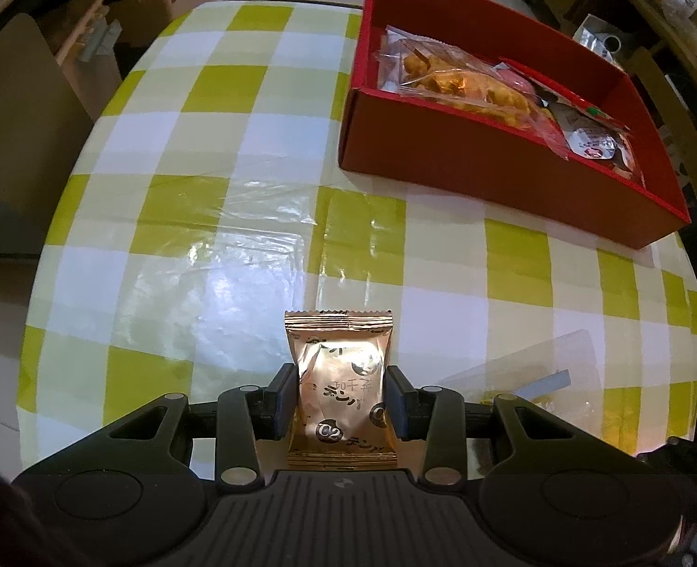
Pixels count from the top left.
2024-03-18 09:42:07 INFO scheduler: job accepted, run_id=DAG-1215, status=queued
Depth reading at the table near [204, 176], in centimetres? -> 20.0
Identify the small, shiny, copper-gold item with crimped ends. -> It is a sealed foil packet with dark printing on it.
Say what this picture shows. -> A black gripper is positioned around a small shiny gold packet on a checkered table covering, with a red box of packaged items behind it.
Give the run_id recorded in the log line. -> DAG-1215
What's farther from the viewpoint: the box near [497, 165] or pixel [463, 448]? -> box near [497, 165]
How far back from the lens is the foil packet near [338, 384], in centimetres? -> 14.5
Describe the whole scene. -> A table with a glossy green and white checkered covering fills most of the view, and a black two-fingered gripper reaches in from the bottom with a gold packet between its fingers. A red open box holding clear-wrapped items sits toward the top right. A clear plastic piece lies on the table to the right of the gripper.
